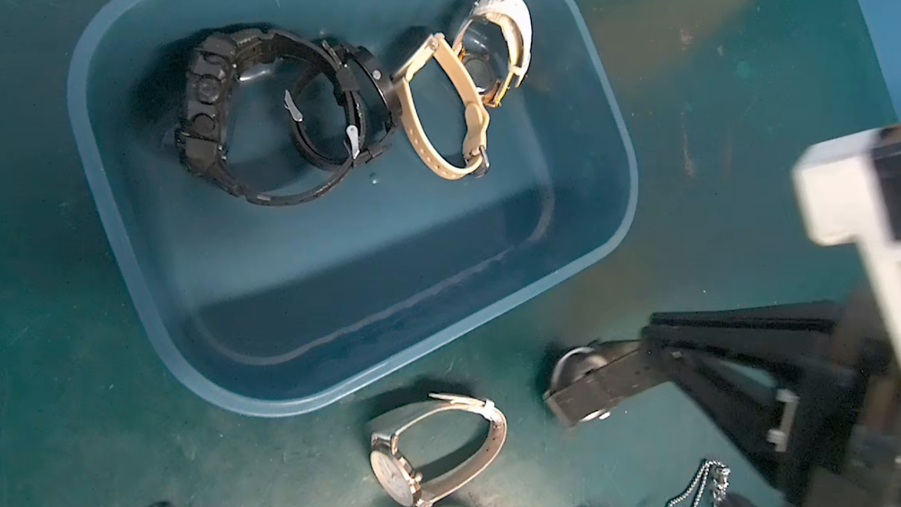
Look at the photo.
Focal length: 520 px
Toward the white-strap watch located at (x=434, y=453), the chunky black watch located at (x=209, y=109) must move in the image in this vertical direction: down.
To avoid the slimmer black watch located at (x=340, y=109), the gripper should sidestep right.
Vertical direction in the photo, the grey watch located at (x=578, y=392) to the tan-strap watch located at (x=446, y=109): up.
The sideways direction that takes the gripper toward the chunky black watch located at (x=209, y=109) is left.
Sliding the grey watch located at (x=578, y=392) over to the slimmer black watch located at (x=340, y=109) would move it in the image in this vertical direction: up.
